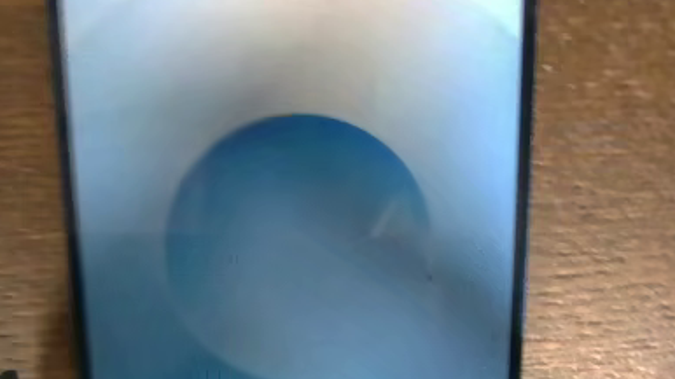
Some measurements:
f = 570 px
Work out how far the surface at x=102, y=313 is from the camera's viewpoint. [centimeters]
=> Around 9.3 centimeters.
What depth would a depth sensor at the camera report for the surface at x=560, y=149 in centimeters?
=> It's roughly 10.6 centimeters from the lens.
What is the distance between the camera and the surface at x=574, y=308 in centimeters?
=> About 11.0 centimeters.
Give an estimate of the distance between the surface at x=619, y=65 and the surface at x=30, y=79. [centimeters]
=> Roughly 10.3 centimeters in a straight line.
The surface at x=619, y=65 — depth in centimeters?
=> The camera is 10.6 centimeters from the surface at x=619, y=65.
